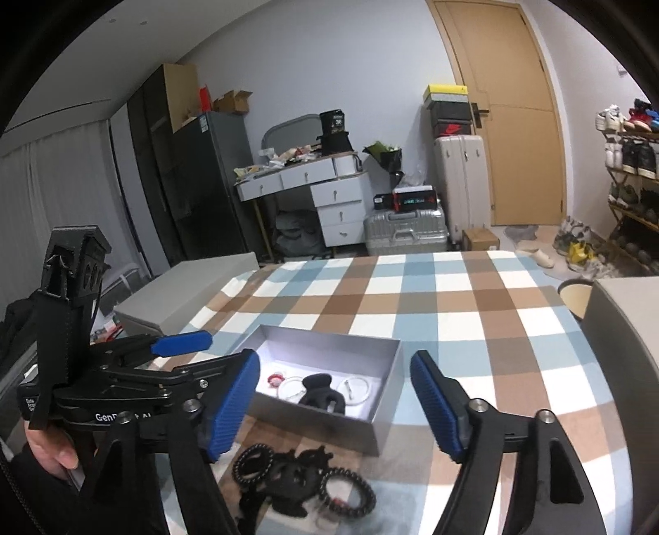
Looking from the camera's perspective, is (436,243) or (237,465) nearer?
(237,465)

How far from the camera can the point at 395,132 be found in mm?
1771

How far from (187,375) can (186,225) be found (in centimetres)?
254.7

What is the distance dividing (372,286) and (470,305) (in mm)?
190

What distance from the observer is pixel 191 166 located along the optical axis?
1.88 metres

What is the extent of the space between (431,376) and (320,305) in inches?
14.78

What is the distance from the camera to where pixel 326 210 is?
5.737 feet

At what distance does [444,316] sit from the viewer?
34.2 centimetres

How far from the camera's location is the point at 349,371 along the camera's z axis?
28.1 centimetres

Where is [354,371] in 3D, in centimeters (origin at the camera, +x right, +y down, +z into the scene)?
(2.9, 12.0, 27.7)

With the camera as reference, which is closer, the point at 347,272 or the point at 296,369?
the point at 296,369

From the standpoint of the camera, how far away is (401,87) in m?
1.58

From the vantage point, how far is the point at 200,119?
5.389 ft

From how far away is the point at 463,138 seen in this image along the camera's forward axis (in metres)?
1.22

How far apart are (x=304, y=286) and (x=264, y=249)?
70.38 inches

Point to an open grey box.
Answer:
[389, 366]

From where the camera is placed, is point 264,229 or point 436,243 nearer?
point 436,243

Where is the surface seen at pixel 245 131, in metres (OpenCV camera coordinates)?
(-0.801, -1.316, 2.101)
